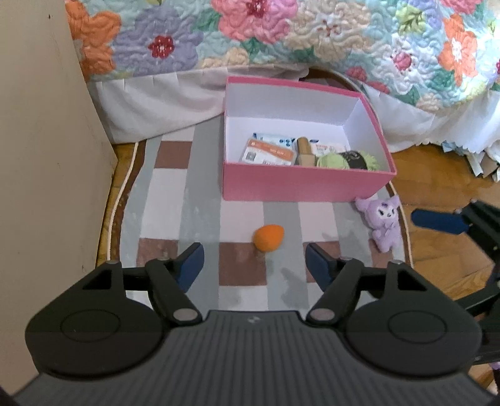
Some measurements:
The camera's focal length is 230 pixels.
1. Panning a tight window horizontally from the purple plush toy toward the orange ball: is that a pan to the right or left?
left
2. If the orange ball is towed to the left on screen, is it being pulled toward the purple plush toy?
no
3. If only a small saucer is free to put one down on, which would fit on it more easily, the orange ball or the pink box at pixel (287, 109)?
the orange ball
